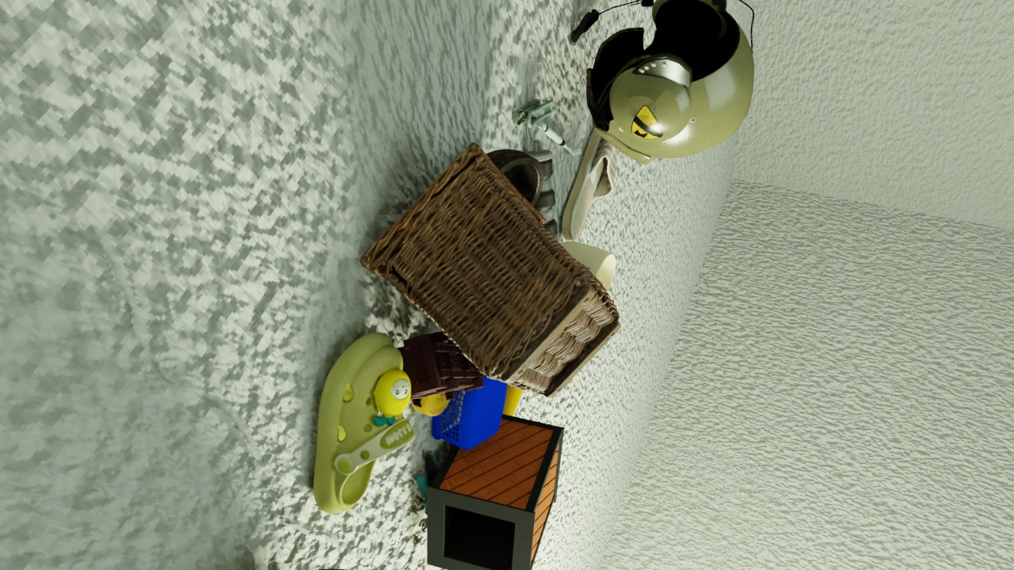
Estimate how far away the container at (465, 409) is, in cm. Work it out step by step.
Endpoints: (504, 382), (447, 442)
Real size ≈ 10.8 cm
Apparent size = √((504 - 447)² + (442 - 382)²) = 83 px
Focal length ≈ 730 px
Distance from the camera = focal length × real size / apparent size = 730 × 10.8 / 83 = 95.0 cm
